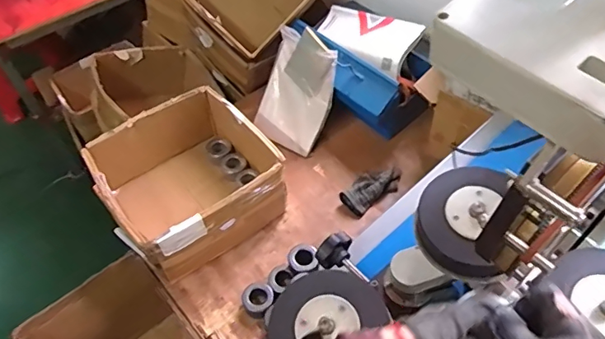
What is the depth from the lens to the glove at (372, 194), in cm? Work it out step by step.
Edges: (346, 207), (398, 169)
Physical size parallel to the image plane ≈ 15.1 cm
Size in pixels = √((398 - 346)² + (207 - 169)²) = 64 px
Focal length ≈ 480 px
Depth = focal length · physical size / size in pixels = 480 · 15.1 / 64 = 113.2 cm
